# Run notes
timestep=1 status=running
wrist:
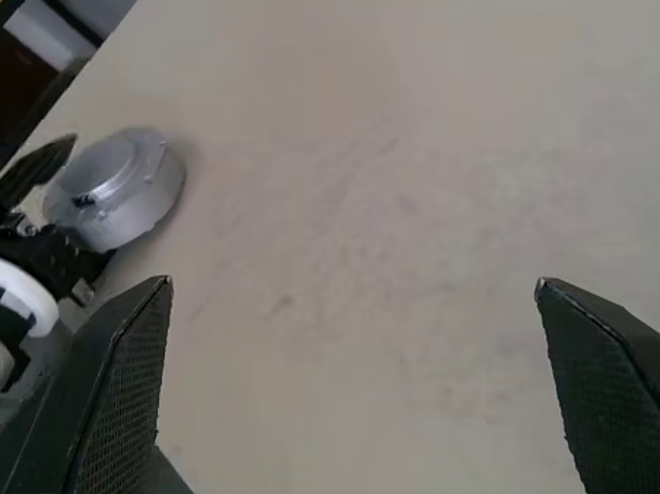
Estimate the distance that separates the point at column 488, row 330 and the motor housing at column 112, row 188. Around 9.8 inches.
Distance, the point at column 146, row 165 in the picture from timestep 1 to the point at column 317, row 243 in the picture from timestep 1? Estimated: 5.8 inches.
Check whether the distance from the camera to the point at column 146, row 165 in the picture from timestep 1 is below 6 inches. Nope.
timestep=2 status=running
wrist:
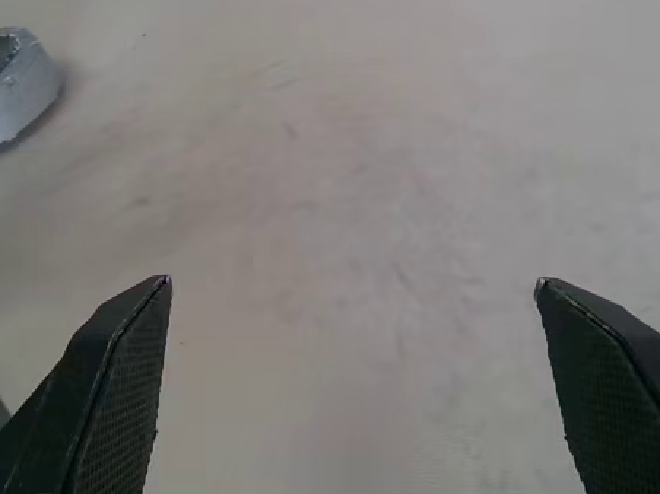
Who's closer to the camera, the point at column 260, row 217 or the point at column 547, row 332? The point at column 547, row 332 is nearer the lens.
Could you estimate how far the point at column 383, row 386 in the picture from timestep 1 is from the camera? Close to 8.7 inches.
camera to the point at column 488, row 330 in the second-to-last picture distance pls It's 8.2 inches away.
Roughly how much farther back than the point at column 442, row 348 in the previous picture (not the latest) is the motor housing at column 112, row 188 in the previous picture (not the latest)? Around 5.4 inches, I think.
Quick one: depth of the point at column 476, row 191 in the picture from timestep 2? It's 8.0 inches away.
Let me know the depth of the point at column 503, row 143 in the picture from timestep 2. The depth is 8.4 inches.
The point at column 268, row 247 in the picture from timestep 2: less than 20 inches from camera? Yep.
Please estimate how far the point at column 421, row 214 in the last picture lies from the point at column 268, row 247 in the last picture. The distance is about 2.2 inches.
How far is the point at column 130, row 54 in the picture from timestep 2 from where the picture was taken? It's roughly 13.4 inches from the lens.
